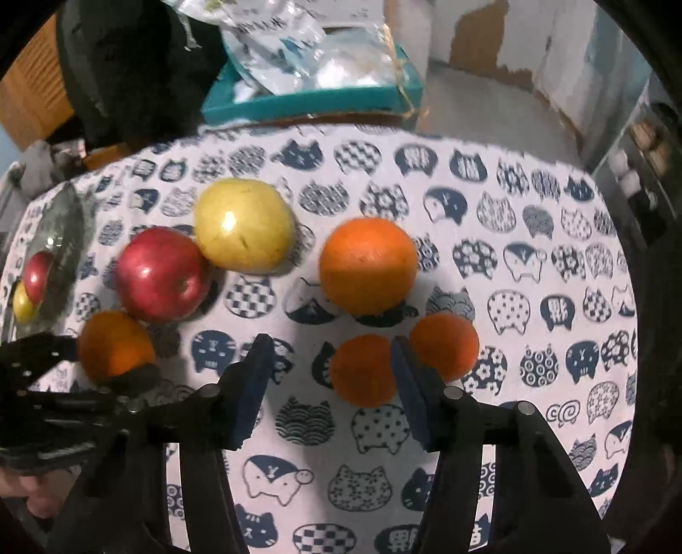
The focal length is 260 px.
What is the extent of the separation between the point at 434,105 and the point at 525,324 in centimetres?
101.3

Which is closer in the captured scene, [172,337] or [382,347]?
[382,347]

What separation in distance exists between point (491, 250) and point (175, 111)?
72.0cm

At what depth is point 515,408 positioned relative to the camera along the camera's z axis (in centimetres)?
6.6

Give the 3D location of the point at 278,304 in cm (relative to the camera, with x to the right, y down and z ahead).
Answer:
(-3.8, 2.1, 19.2)

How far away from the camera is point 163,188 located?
9.25 inches

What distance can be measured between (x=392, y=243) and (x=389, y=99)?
300 millimetres

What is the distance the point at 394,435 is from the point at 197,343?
159mm

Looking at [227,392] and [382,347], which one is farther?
[382,347]

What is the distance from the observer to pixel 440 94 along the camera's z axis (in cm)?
86.3

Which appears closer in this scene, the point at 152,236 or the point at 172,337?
the point at 152,236

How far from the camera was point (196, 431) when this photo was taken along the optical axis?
60mm

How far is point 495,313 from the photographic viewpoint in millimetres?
172

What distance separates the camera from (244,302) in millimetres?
194

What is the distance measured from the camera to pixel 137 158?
0.810ft

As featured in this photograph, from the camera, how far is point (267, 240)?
161 millimetres

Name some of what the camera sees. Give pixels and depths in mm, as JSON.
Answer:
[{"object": "glossy red apple", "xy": [162, 275], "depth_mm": 143}, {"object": "small mandarin", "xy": [362, 369], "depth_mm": 137}, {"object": "medium orange", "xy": [369, 264], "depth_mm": 144}, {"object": "smooth yellow apple", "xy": [243, 224], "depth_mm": 152}]

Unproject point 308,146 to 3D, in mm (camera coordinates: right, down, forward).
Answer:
(-19, -119, 222)
